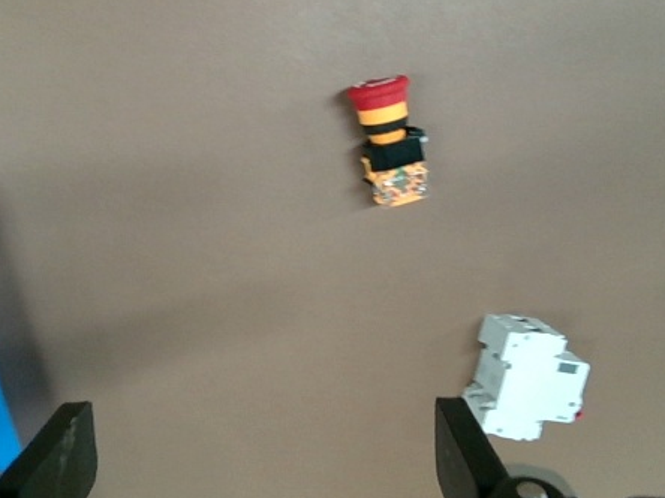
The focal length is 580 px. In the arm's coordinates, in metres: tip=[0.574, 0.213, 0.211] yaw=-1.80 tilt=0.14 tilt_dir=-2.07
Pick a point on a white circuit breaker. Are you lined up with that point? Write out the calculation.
White circuit breaker: at (529, 374)
Going straight down, the gripper lands at: (237, 242)
Gap right in the picture ≈ 0.190 m
Gap up in the picture ≈ -0.094 m
Picture right, in the arm's axes = (cos(yaw), sin(yaw)) = (cos(-1.80), sin(-1.80)) = (-0.227, -0.974)
Picture up, in the arm's axes = (-sin(yaw), cos(yaw)) = (0.974, -0.227)
Move = gap right * picture right + gap up * picture up = 0.190 * (-0.227, -0.974) + (-0.094) * (0.974, -0.227) = (-0.135, -0.164) m
Target = tip + move = (0.574, 0.213) + (-0.135, -0.164) = (0.439, 0.049) m
Distance to move = sqrt((-0.135)^2 + (-0.164)^2) = 0.212 m
Lined up (within 0.02 m)? 0.212 >= 0.02, so no
